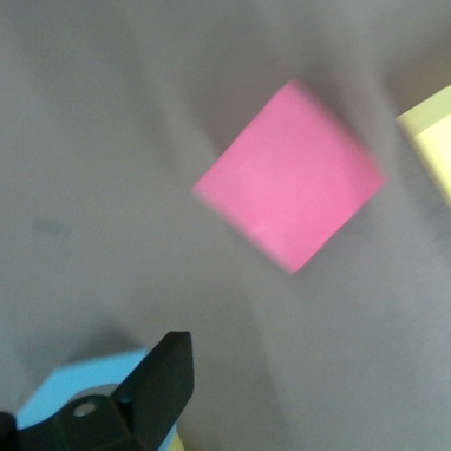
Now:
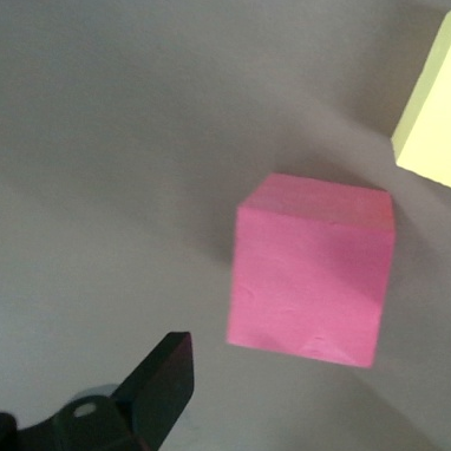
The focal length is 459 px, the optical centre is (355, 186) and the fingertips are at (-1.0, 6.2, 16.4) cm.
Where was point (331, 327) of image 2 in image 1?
[287, 224]
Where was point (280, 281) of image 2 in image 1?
[274, 163]
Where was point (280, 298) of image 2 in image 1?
[264, 176]
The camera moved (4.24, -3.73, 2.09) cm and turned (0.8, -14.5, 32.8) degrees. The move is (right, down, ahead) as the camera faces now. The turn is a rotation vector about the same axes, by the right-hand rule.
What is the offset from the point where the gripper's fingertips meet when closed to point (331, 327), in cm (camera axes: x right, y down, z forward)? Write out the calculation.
Same point in image 1: (287, 224)
Lens distortion: small
Corrected for the turn = (287, 224) rotated by (-0.8, 14.5, -32.8) degrees = (431, 228)
Parallax in x = 431 - 331 = 100 px
Pixels from centre = 431 - 355 = 76 px
Depth = (focal length * move right - pixels from centre * move ahead) / parallax = (459 * 4.24 - 76 * 2.09) / 100 = (1946.16 - 158.84) / 100 = 1787.32 / 100 = 17.9 cm
Right of the camera = (x - centre x) * depth / focal length = (331 - 355) * 17.9 / 459 = -0.9 cm
Down from the camera = (y - centre y) * depth / focal length = (327 - 186) * 17.9 / 459 = 5.5 cm
From the fingertips = (right, down, depth) - fingertips = (-0.9, 5.5, 17.9) - (-1.0, 6.2, 16.4) = (0.1, -0.7, 1.5) cm
Would the fingertips close on that exact spot? no
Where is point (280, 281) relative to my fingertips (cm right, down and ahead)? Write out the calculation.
Same point in image 1: (274, 163)
Lens distortion: small
Corrected for the turn = (274, 163) rotated by (-0.8, 14.5, -32.8) degrees = (387, 184)
Parallax in x = 387 - 280 = 107 px
Pixels from centre = 387 - 355 = 32 px
Depth = (focal length * move right - pixels from centre * move ahead) / parallax = (459 * 4.24 - 32 * 2.09) / 107 = (1946.16 - 66.88) / 107 = 1879.28 / 107 = 17.6 cm
Right of the camera = (x - centre x) * depth / focal length = (280 - 355) * 17.6 / 459 = -2.9 cm
Down from the camera = (y - centre y) * depth / focal length = (281 - 186) * 17.6 / 459 = 3.6 cm
From the fingertips = (right, down, depth) - fingertips = (-2.9, 3.6, 17.6) - (-1.0, 6.2, 16.4) = (-1.9, -2.6, 1.2) cm
Would the fingertips close on that exact spot? no
